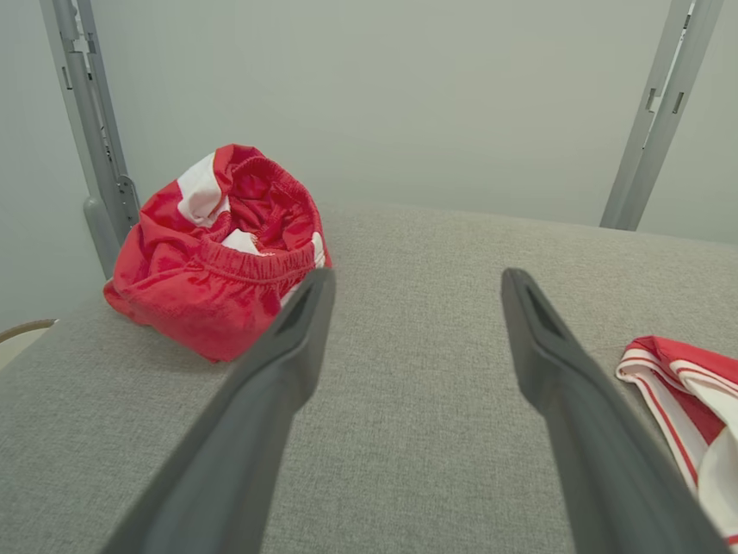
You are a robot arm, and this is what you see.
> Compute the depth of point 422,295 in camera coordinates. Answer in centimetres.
34.0
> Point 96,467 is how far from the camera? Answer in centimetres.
22.6
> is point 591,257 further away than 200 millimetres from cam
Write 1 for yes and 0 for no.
1
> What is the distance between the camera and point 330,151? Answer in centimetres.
78.8
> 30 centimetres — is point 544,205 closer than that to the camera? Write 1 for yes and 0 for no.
0
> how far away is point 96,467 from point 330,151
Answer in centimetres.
65.8
